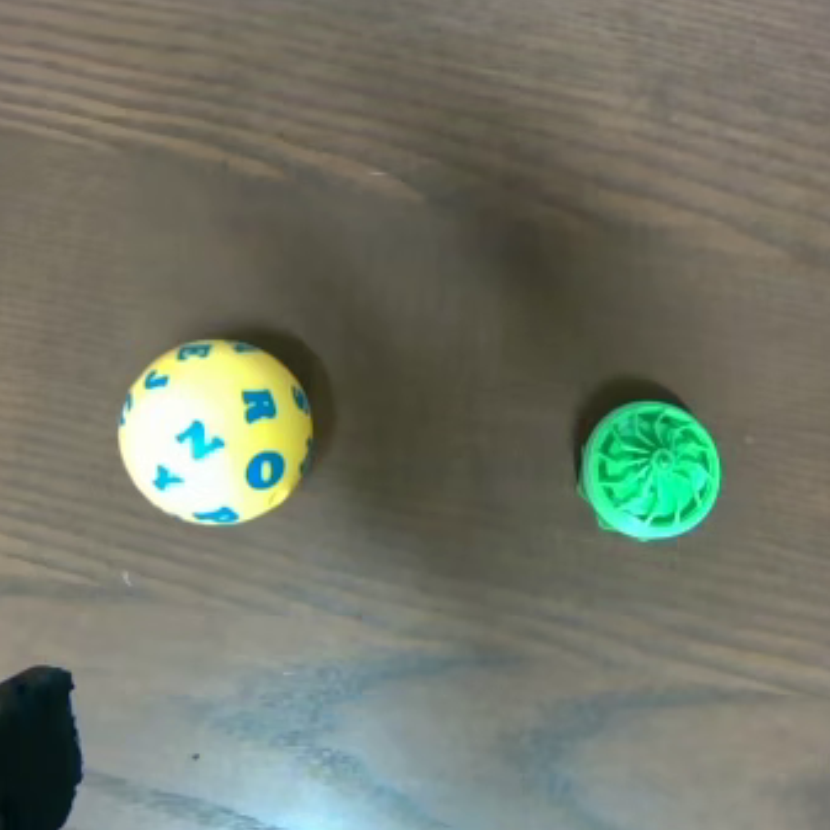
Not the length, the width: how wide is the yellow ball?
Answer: Roughly 6.3 cm
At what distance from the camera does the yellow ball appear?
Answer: Roughly 25.6 cm
